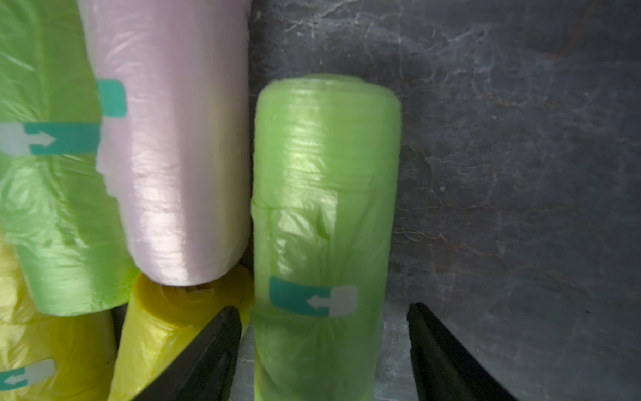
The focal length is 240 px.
* **the spot at pixel (295, 248) depth from viewpoint:** 3 inches
* **farther item, the spot at pixel (286, 52) vs the green roll at (326, 190):** The spot at pixel (286, 52)
* **camera range to the table at (519, 168):** 4 inches
* **the spot at pixel (436, 163) range from camera:** 4 inches
* **the table at (519, 168) / the green roll at (326, 190) distance:** 3 inches
* **the spot at pixel (553, 173) depth:** 4 inches
* **the spot at pixel (90, 126) → the spot at pixel (286, 52) length:** 3 inches
* **the spot at pixel (436, 163) → the spot at pixel (108, 15) length:** 5 inches
